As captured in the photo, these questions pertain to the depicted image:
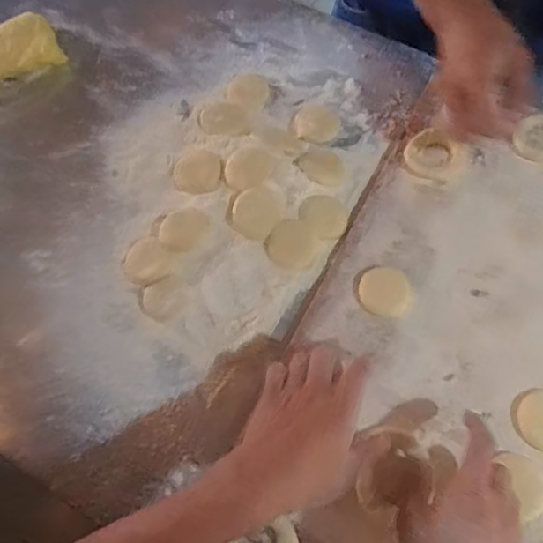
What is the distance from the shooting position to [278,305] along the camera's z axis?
0.54 meters

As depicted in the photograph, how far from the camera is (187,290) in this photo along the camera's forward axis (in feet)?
1.79

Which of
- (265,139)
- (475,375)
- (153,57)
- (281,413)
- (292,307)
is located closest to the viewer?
(281,413)

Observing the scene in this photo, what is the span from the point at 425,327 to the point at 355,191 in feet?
0.57

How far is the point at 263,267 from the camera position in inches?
21.80

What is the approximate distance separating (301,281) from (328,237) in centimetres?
5.5

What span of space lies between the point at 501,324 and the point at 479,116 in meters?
0.21

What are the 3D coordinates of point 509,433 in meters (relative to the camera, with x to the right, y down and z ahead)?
(0.213, 0.143, 0.469)

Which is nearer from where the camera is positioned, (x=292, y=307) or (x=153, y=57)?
(x=292, y=307)

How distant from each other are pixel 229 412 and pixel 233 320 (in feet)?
0.29

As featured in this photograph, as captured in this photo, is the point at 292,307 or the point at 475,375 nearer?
the point at 475,375

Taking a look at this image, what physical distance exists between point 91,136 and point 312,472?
0.48 meters

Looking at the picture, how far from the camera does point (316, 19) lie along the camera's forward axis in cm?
69.3

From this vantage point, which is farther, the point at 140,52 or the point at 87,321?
the point at 140,52

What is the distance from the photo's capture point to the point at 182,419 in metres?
0.51

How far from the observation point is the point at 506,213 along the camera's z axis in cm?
55.0

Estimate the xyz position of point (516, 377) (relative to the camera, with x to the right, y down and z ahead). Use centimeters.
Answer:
(22.8, 9.8, 48.4)

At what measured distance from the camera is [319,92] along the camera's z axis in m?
0.64

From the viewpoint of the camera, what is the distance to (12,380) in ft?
1.76

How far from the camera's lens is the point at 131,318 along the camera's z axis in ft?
1.79

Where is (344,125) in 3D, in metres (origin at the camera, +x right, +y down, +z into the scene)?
(0.089, -0.178, 0.628)

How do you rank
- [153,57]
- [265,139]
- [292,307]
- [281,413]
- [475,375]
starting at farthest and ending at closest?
[153,57], [265,139], [292,307], [475,375], [281,413]

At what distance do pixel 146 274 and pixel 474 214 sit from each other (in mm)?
349
